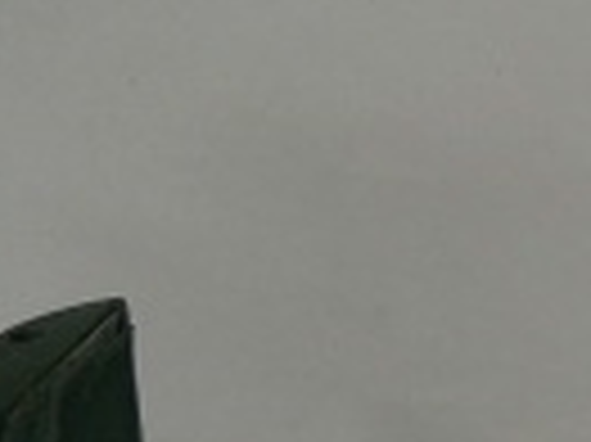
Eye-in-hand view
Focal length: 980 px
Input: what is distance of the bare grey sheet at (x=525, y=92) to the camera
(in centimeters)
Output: around 17.3 centimeters
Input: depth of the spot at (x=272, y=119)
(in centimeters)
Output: around 17.0 centimeters
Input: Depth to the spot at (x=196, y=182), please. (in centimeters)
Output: around 16.2 centimeters
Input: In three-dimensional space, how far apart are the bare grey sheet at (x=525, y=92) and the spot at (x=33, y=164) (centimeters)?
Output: around 8.3 centimeters
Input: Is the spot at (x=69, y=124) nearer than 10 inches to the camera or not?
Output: yes
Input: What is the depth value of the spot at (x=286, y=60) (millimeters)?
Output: around 179 millimeters
